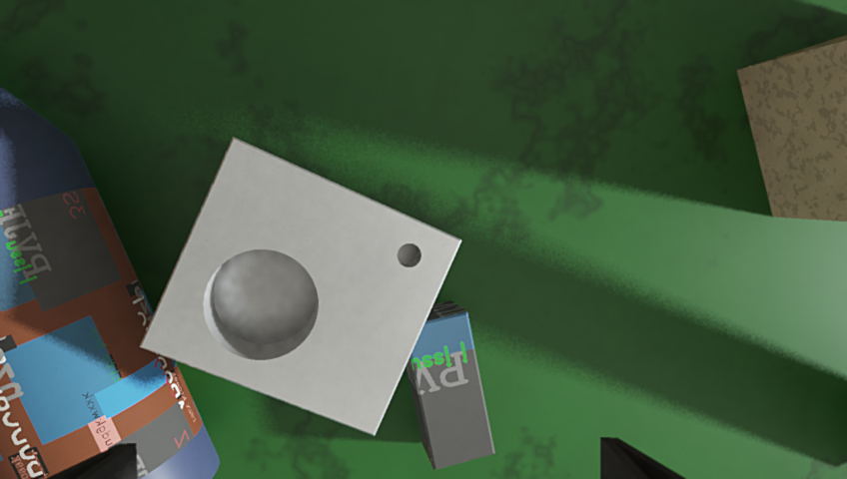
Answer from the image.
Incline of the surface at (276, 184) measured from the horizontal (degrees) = 0 degrees
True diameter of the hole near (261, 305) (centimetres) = 3 cm
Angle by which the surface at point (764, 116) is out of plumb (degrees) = 0 degrees
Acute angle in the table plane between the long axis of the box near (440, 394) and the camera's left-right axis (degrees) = 79 degrees
